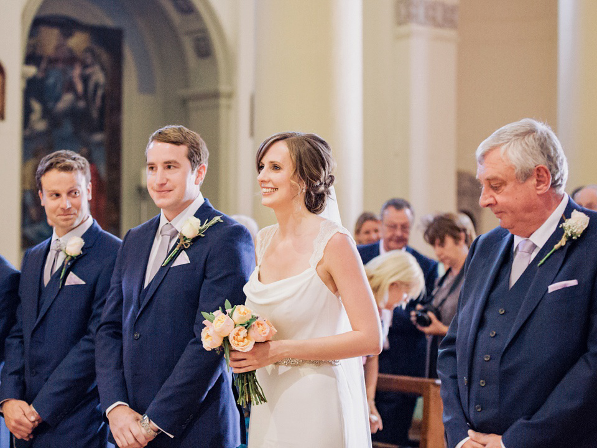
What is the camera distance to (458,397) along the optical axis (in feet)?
10.3

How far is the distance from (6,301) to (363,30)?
876 cm

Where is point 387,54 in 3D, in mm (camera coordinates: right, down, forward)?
(1279, -2446, 11781)

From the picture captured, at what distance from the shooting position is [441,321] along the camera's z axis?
5.24m

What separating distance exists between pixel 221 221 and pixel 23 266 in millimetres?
1330

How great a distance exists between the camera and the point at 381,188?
11867 millimetres

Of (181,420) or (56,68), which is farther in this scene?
(56,68)

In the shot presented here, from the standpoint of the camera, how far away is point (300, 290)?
3.17 metres

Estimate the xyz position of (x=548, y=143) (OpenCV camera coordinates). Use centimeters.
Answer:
(90, -29, 295)

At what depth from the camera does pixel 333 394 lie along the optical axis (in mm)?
3213

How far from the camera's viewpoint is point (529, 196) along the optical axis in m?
2.92

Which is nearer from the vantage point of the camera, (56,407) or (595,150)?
(56,407)

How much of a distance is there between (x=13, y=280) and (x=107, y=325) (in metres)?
0.90

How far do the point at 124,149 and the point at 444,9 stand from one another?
223 inches

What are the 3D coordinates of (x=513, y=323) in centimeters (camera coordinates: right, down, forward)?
(77, 36, 293)

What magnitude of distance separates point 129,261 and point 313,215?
3.06 feet

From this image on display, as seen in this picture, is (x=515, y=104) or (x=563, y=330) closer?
(x=563, y=330)

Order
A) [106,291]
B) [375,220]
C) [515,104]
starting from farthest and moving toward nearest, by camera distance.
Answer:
1. [515,104]
2. [375,220]
3. [106,291]

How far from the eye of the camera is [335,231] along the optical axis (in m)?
3.18

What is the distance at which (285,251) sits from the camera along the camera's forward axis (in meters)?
3.32

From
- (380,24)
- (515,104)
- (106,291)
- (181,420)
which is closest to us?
(181,420)

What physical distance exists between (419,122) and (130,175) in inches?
197

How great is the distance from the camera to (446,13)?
11836mm
